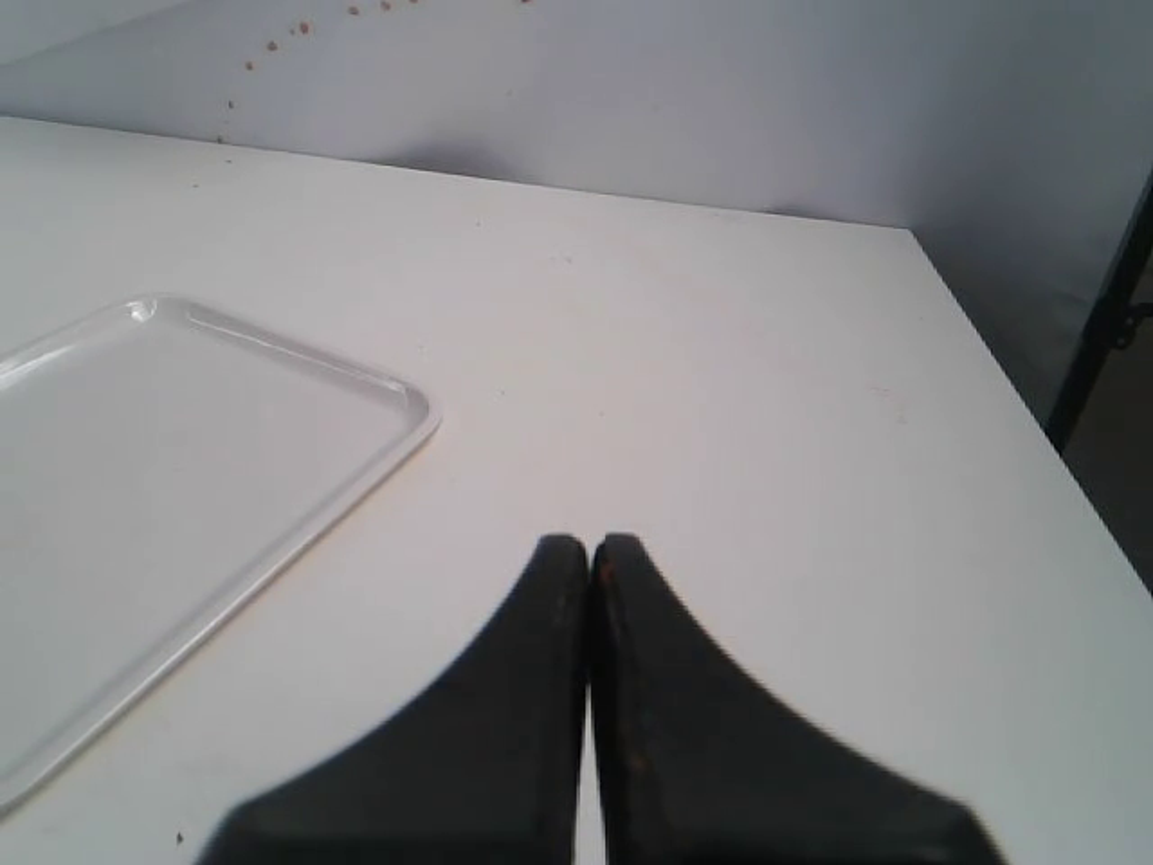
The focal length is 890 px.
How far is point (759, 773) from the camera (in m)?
0.062
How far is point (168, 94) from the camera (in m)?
0.695
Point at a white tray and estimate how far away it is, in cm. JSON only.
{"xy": [388, 388], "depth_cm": 45.0}
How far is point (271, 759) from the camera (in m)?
0.283
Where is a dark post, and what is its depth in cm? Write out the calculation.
Location: (1110, 309)
Opposite edges: (1094, 305), (1139, 324)
Apparent span = √((1139 - 1094)² + (324 - 305)²) = 49 px
Real span ≈ 4.0 cm
Distance from the camera = focal length · real span / apparent span = 890 · 4.0 / 49 = 72.7 cm
